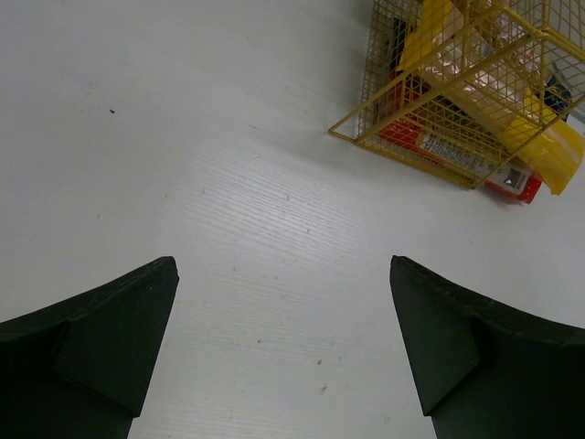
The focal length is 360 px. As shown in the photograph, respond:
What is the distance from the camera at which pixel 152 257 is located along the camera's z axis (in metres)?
0.317

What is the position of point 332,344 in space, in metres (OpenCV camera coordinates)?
(0.040, 0.127, 0.380)

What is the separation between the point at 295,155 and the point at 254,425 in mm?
275

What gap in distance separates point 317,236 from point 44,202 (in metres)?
0.252

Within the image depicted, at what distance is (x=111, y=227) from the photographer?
306 mm

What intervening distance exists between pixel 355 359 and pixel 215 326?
0.525 feet

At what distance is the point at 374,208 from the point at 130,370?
0.356 meters

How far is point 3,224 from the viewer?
27.4cm

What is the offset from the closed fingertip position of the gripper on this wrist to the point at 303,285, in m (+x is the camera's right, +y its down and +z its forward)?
(0.014, 0.048, 0.225)

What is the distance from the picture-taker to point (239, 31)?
384 millimetres

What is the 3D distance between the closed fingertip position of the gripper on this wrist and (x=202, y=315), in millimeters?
206

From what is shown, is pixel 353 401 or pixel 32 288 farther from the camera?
pixel 353 401

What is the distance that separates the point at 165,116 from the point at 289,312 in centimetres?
22.6

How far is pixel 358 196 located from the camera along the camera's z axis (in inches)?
16.58

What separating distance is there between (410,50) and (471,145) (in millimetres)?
154

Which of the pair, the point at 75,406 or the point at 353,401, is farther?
the point at 353,401

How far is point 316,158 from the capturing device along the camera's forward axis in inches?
15.90

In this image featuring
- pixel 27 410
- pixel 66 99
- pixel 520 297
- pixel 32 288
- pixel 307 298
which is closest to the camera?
pixel 27 410

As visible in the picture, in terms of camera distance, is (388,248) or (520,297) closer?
(388,248)

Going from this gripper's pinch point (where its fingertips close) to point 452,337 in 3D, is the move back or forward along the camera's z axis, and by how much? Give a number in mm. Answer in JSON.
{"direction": "back", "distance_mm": 59}

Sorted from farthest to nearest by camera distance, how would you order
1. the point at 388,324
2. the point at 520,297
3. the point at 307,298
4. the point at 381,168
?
the point at 520,297 → the point at 381,168 → the point at 388,324 → the point at 307,298

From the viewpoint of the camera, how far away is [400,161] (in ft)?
1.486

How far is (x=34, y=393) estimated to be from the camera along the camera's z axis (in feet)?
0.235

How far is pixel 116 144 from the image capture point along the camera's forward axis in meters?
0.317

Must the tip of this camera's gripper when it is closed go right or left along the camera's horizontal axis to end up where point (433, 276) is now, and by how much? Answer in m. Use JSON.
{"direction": "right", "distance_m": 0.050}

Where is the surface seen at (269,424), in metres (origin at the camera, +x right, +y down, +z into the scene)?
(-0.025, 0.191, 0.340)

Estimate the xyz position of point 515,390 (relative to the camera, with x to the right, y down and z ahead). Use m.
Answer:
(0.040, 0.030, 0.064)
